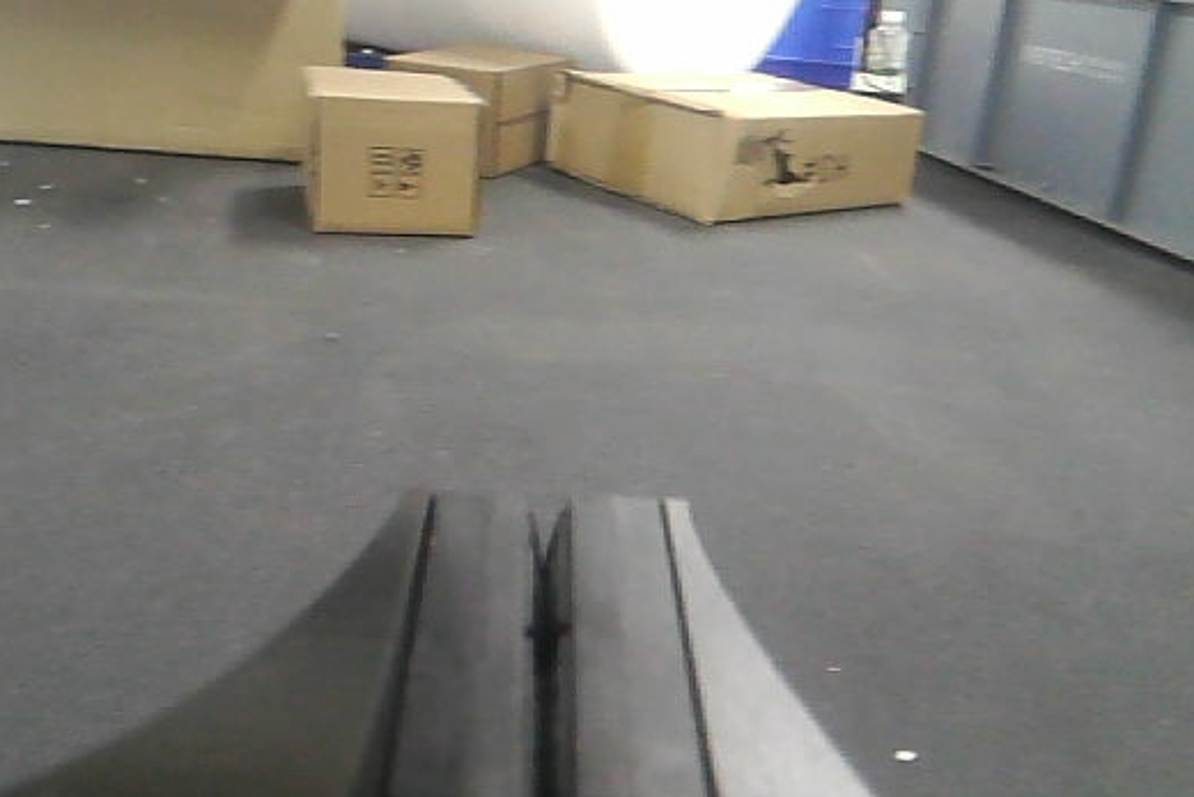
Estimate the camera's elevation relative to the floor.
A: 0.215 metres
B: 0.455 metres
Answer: A
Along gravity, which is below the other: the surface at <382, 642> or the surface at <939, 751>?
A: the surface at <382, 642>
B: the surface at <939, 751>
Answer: B
